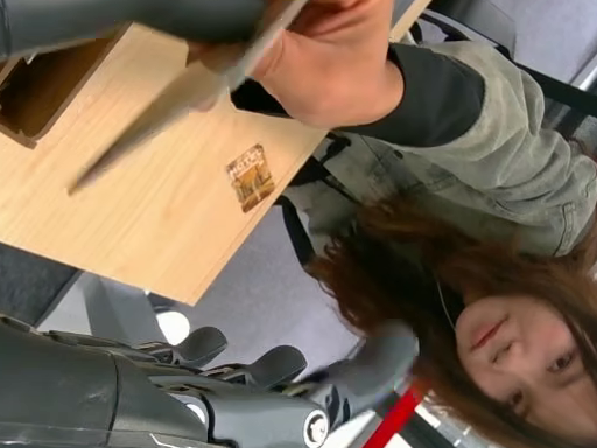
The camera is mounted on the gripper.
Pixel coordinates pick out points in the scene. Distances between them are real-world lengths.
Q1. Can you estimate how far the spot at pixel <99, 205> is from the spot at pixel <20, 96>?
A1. 25.9 cm

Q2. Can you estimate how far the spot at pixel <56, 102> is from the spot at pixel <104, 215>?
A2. 29.5 cm

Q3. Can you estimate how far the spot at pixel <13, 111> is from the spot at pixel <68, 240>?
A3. 27.3 cm

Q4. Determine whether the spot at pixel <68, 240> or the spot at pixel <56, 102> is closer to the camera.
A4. The spot at pixel <56, 102> is closer to the camera.

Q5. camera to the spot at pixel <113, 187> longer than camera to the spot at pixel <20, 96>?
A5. yep

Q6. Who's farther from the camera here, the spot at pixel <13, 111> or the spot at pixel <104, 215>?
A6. The spot at pixel <104, 215> sits farther back.

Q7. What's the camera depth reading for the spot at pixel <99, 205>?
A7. It's 56.3 cm away.

